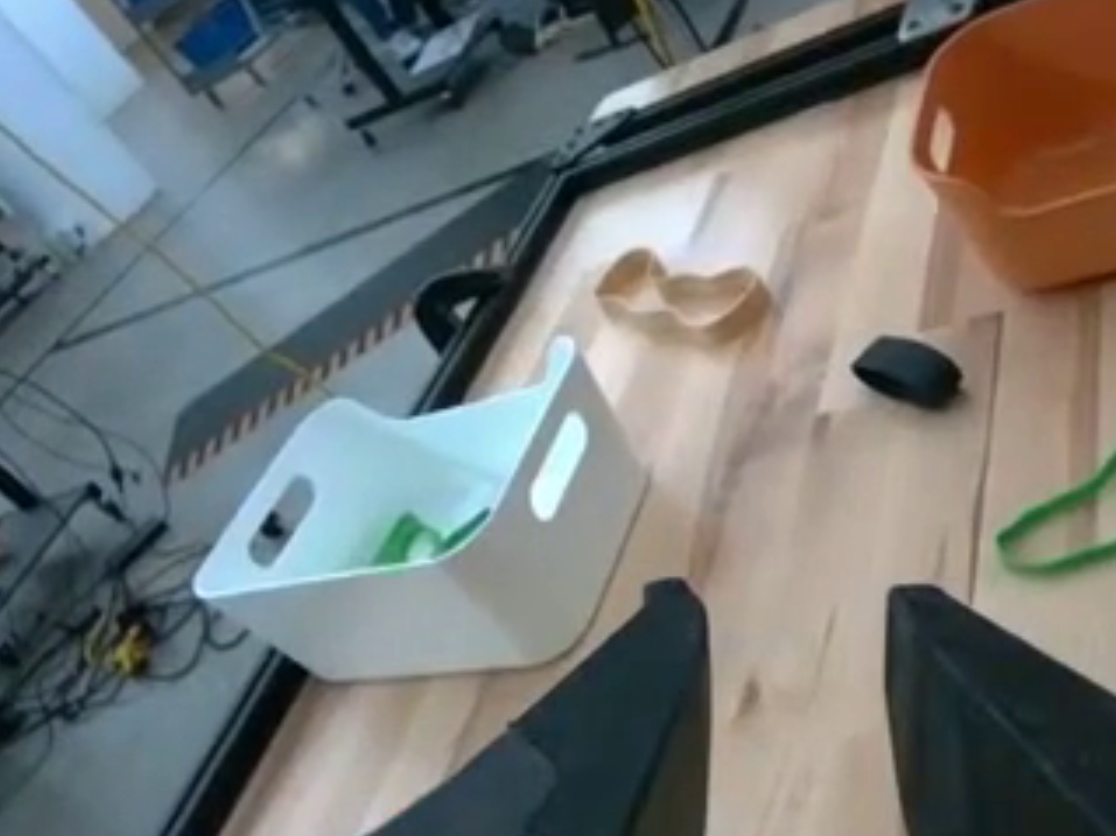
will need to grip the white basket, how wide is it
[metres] 0.216
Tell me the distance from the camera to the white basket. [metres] 0.469
